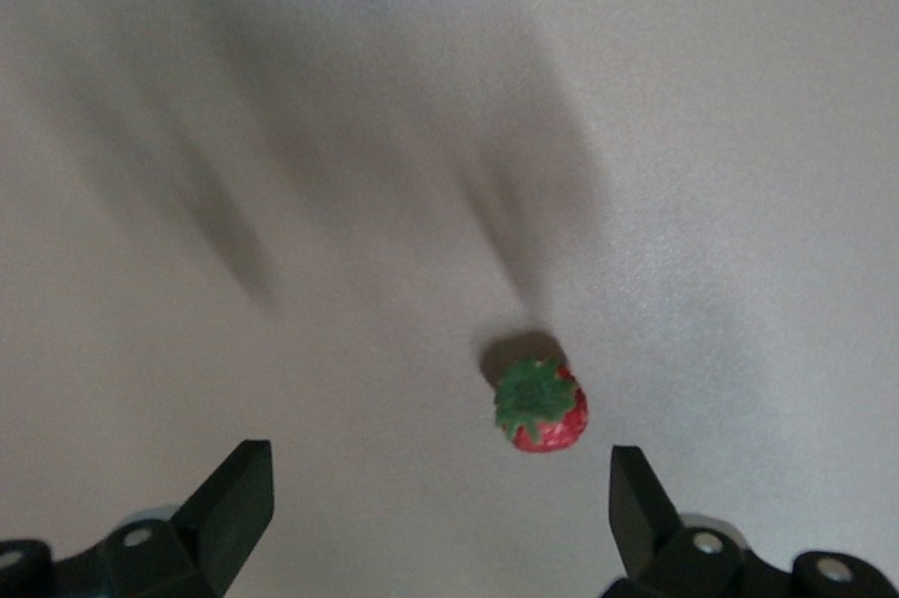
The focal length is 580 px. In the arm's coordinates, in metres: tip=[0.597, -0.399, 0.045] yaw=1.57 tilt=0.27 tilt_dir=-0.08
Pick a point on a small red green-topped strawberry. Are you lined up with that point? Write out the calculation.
Small red green-topped strawberry: pixel (541, 401)
Where the gripper would land: (452, 384)
Gap right in the picture ≈ 0.031 m
Gap up in the picture ≈ 0.003 m
Picture right, in the arm's axes = (cos(yaw), sin(yaw)) = (cos(1.57), sin(1.57)) = (0.001, 1.000)
Picture up, in the arm's axes = (-sin(yaw), cos(yaw)) = (-1.000, 0.001)
Move = gap right · picture right + gap up · picture up = 0.031 · (0.001, 1.000) + 0.003 · (-1.000, 0.001) = (-0.003, 0.031) m
Goal = tip + move = (0.597, -0.399) + (-0.003, 0.031) = (0.594, -0.368) m
Distance to move = √((-0.003)² + 0.031²) = 0.031 m
Lined up (within 0.02 m)? 0.031 ≥ 0.02, so no
